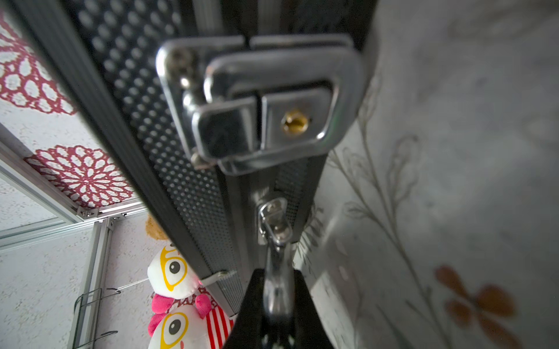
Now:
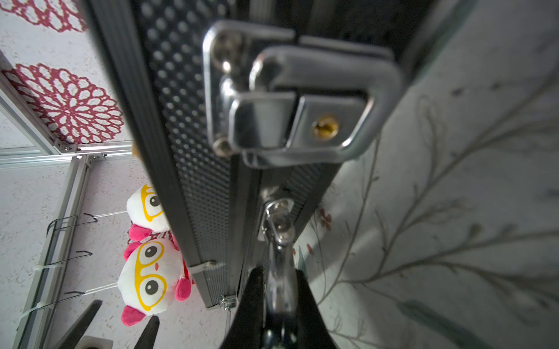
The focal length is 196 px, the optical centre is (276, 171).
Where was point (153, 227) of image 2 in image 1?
[175, 296]
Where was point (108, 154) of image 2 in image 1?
[128, 213]
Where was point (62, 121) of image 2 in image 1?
[82, 190]
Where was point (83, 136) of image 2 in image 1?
[103, 199]
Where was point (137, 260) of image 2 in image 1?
[162, 339]
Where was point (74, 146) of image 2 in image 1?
[96, 210]
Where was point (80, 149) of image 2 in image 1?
[102, 212]
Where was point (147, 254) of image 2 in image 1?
[171, 330]
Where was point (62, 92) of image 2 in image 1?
[79, 166]
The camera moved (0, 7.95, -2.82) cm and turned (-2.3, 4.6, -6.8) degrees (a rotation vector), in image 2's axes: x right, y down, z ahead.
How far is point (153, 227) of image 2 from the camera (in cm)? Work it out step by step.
Match in image 1: (175, 296)
Lens distortion: small, but non-square pixels can throw off triangulation
Depth ≈ 40.5 cm
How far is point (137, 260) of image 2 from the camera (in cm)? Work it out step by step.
Match in image 1: (162, 339)
Lens distortion: small, but non-square pixels can throw off triangulation
Depth ≈ 36.4 cm
